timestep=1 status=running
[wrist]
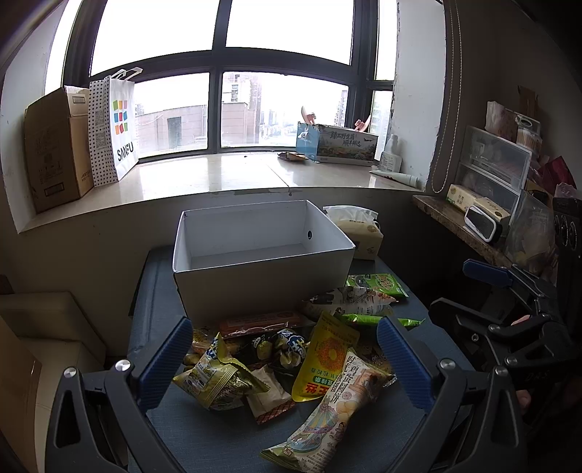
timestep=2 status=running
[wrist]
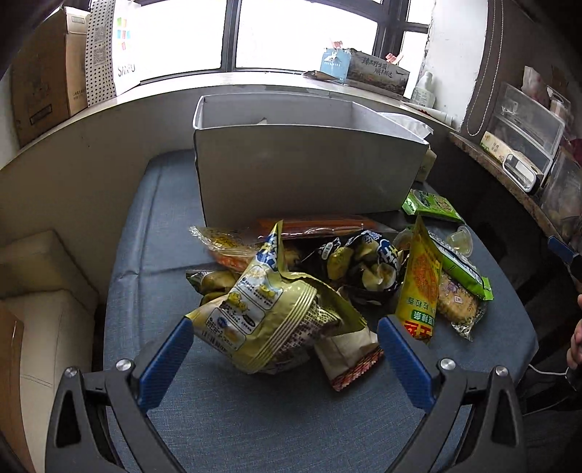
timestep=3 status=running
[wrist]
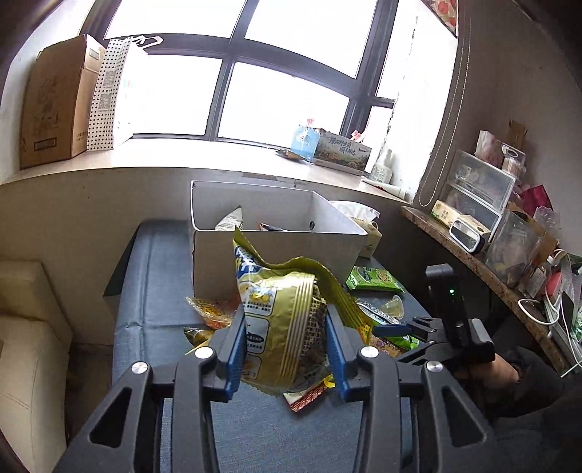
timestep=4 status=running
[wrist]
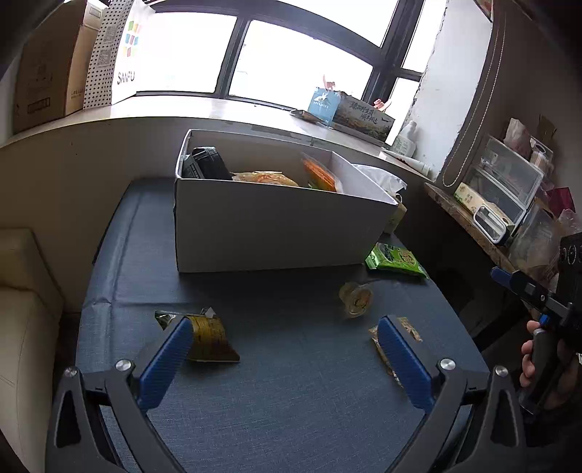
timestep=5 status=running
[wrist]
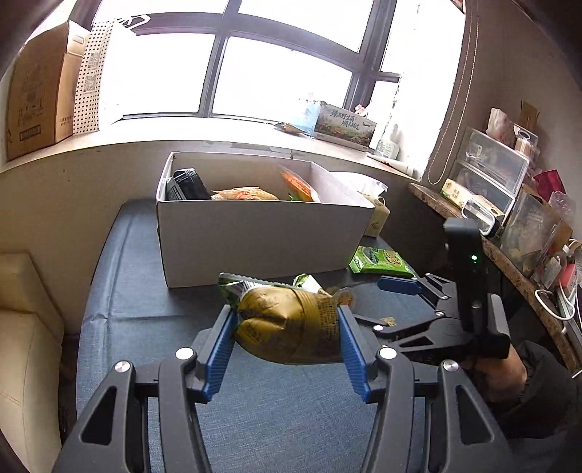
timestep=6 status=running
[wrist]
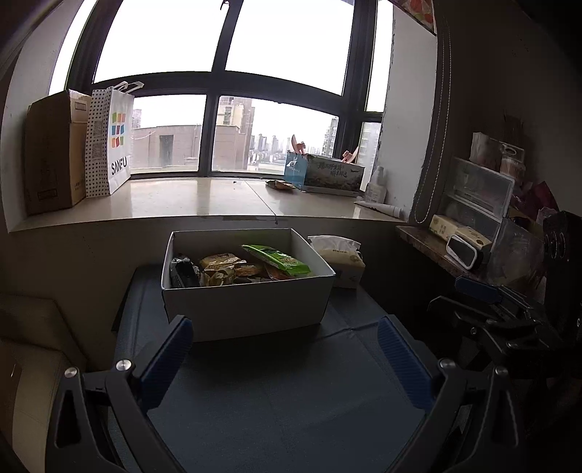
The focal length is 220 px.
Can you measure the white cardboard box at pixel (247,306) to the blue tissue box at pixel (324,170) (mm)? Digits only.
736
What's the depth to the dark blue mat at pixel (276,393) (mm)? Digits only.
287
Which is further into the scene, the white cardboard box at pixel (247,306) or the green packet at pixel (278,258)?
green packet
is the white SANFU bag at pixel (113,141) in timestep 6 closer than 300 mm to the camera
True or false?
False
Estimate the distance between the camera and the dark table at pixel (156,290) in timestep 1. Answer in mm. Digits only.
397
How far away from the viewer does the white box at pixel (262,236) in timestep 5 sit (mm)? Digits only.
261
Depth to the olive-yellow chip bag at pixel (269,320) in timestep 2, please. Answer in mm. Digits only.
118
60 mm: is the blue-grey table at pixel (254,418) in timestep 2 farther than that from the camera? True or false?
True
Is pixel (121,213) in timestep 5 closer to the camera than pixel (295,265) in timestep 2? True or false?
False
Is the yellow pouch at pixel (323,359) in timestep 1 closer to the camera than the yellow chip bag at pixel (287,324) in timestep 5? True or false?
False
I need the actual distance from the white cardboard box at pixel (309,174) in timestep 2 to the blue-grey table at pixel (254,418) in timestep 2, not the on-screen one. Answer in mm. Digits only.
227
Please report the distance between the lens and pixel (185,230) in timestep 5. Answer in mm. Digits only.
215
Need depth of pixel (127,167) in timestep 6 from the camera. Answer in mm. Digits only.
771
